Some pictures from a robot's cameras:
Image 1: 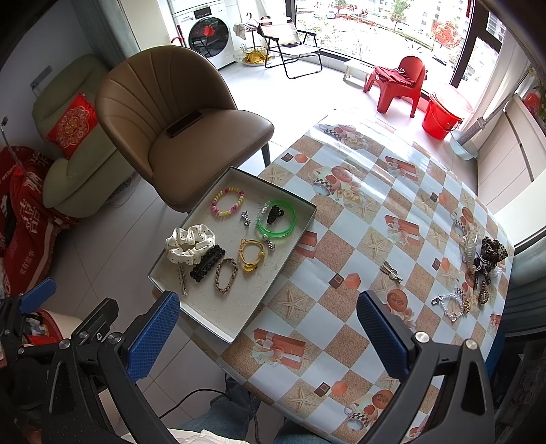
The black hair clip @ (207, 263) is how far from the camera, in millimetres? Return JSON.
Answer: {"answer_mm": 380}
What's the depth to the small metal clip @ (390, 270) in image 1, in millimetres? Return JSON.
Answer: {"answer_mm": 356}
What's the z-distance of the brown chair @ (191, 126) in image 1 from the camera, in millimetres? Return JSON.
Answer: {"answer_mm": 736}
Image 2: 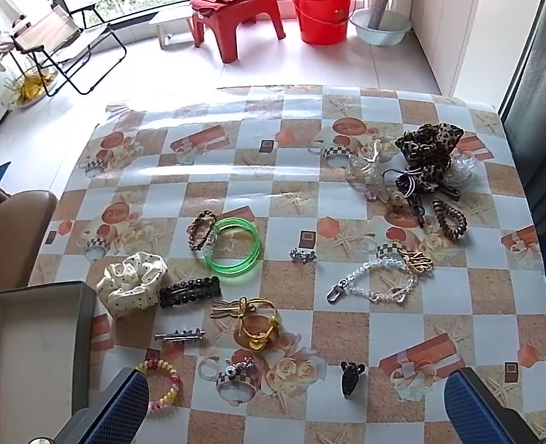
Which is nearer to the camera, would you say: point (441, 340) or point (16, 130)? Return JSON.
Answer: {"answer": "point (441, 340)"}
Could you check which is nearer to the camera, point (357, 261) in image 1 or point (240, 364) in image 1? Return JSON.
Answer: {"answer": "point (240, 364) in image 1"}
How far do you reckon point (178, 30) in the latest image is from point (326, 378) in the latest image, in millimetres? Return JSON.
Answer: {"answer_mm": 2152}
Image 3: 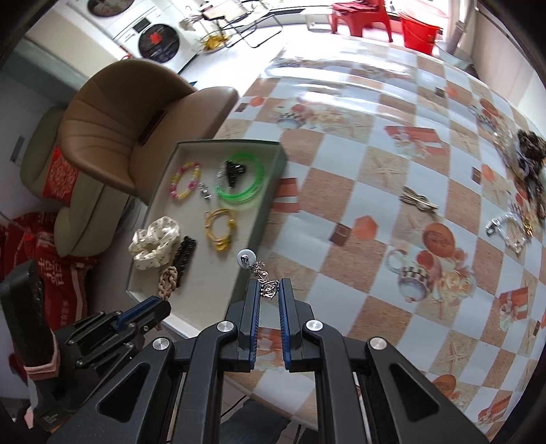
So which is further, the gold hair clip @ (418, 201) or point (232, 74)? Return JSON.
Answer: {"answer": "point (232, 74)"}
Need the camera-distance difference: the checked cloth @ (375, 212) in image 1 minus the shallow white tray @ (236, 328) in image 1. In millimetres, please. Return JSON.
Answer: {"answer_mm": 69}
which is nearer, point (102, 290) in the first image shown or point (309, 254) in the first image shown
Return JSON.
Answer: {"answer": "point (309, 254) in the first image shown"}
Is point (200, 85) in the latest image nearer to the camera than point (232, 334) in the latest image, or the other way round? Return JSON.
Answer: {"answer": "point (232, 334) in the latest image"}
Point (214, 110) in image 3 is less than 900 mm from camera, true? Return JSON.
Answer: {"answer": true}
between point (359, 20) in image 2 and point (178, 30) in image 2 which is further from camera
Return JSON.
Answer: {"answer": "point (178, 30) in image 2"}
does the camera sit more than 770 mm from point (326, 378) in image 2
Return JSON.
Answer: {"answer": false}
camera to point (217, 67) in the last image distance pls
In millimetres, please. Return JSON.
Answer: {"answer_mm": 1391}
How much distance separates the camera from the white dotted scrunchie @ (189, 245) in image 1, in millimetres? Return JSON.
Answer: {"answer_mm": 382}
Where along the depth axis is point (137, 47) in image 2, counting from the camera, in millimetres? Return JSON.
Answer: {"answer_mm": 2006}
